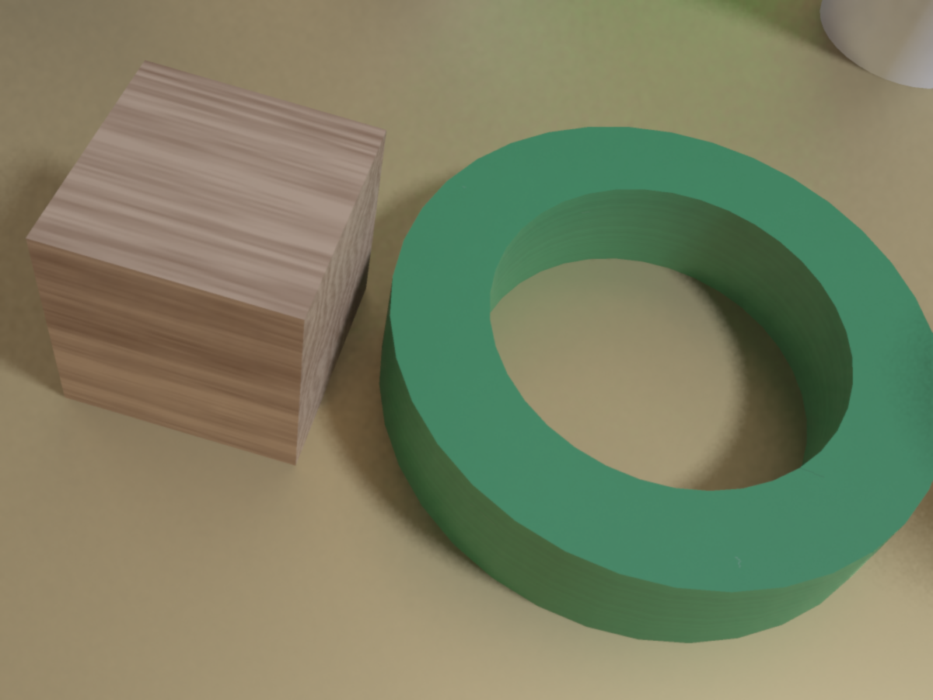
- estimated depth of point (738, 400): 25.1 cm
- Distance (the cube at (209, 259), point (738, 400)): 12.4 cm
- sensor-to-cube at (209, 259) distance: 19.0 cm
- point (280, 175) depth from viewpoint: 20.4 cm
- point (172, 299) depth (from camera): 19.0 cm
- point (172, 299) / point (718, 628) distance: 11.6 cm
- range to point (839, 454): 21.7 cm
